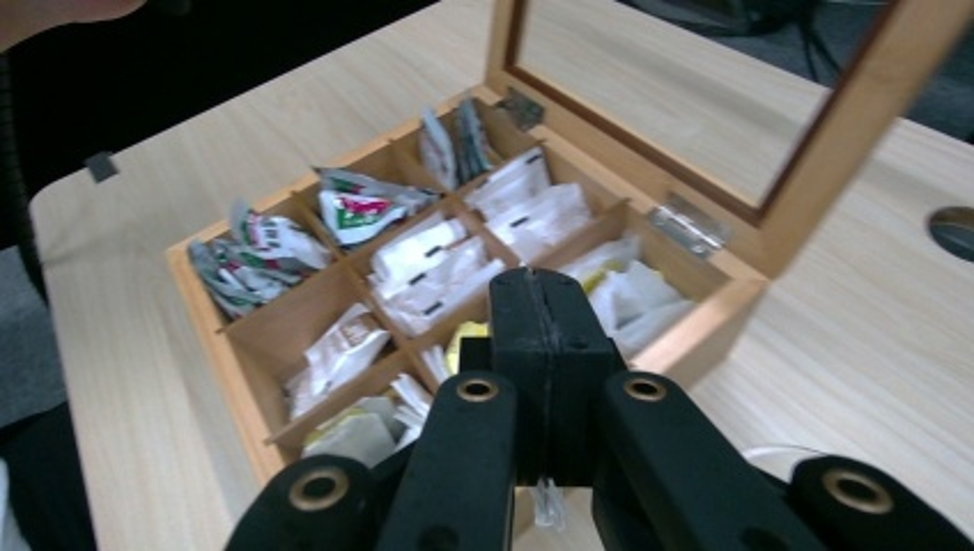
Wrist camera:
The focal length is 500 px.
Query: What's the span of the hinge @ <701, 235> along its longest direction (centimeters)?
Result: 3.8 centimetres, roughly.
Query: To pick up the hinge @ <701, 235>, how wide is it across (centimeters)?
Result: Looks like 1.9 centimetres.
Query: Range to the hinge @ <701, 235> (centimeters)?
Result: 24.8 centimetres, roughly.
